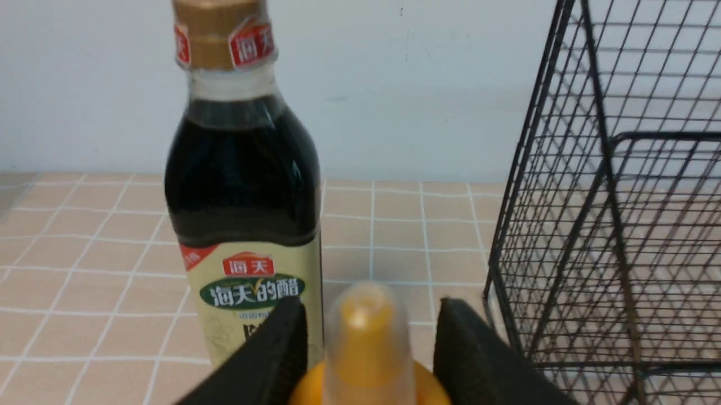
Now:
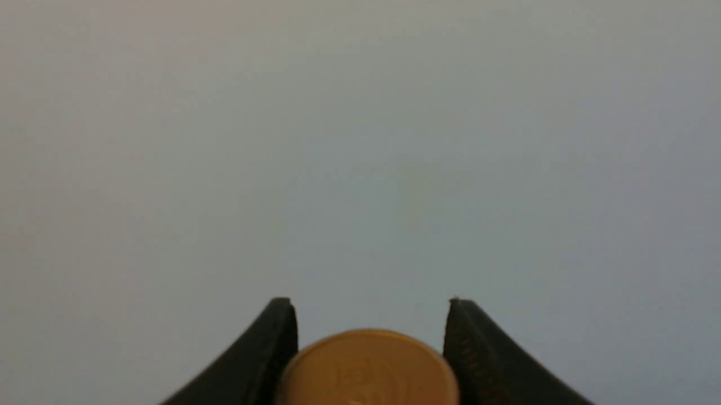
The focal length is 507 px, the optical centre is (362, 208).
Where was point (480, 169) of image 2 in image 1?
out of view
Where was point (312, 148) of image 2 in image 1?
out of view
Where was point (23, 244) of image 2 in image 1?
out of view
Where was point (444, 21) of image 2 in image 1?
out of view
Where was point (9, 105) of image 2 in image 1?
out of view
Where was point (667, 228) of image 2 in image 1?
out of view
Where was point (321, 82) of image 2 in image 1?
out of view
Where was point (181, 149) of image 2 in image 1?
out of view
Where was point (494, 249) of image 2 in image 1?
out of view
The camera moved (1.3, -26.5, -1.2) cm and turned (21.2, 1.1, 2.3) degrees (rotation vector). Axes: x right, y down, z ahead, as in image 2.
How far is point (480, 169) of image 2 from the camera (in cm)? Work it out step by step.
Same point in image 1: out of view, so can't triangulate
Depth by eye ~ 37.1 cm
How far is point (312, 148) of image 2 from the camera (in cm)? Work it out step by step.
Same point in image 1: out of view, so can't triangulate
Depth by eye ~ 36.7 cm
